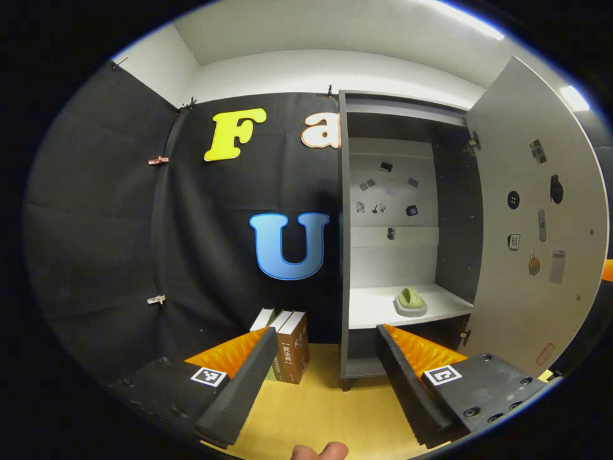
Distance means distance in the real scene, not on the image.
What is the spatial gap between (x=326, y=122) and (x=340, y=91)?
0.47 meters

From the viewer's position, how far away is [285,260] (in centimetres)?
83.8

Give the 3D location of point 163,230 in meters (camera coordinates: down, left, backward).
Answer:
(0.002, 0.652, -0.767)

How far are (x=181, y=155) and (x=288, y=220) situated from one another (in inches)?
25.65

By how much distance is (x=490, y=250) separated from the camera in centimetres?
34.6

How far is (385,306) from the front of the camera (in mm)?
499

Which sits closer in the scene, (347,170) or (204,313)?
(347,170)

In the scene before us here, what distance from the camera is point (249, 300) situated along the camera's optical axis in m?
0.83

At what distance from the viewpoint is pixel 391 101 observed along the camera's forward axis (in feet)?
1.33

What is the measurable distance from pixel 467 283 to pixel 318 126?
0.93m

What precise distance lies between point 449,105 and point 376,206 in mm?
479

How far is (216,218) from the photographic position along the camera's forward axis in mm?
830

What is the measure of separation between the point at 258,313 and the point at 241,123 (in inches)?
39.72

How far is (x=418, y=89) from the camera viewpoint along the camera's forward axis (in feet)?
2.80

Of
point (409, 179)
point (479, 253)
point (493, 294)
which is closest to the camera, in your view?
point (493, 294)

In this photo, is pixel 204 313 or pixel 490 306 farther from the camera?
pixel 204 313

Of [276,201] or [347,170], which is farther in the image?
[276,201]

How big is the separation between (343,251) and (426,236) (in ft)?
1.49

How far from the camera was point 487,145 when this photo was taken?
0.32 meters

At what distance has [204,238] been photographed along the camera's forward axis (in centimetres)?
81.2

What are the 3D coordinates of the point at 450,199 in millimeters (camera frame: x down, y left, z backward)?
(-122, -489, -567)

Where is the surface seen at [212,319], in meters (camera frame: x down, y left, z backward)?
(0.473, 0.457, -0.814)

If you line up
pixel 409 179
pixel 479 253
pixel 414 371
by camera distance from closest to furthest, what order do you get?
pixel 414 371 → pixel 479 253 → pixel 409 179
